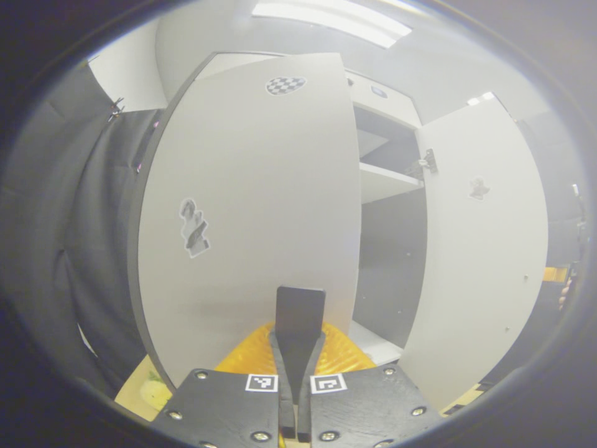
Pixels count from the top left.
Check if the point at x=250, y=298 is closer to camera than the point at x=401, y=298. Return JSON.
{"result": true}
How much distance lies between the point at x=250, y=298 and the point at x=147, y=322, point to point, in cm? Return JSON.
{"result_cm": 11.8}
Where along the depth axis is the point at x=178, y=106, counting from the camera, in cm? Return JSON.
{"result_cm": 15.3}
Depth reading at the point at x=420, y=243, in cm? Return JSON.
{"result_cm": 34.3}
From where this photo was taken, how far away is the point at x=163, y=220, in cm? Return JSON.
{"result_cm": 14.7}
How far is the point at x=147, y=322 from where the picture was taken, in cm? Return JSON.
{"result_cm": 13.3}
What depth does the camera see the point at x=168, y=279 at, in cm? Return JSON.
{"result_cm": 14.5}
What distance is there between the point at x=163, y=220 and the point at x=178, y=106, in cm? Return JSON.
{"result_cm": 14.7}
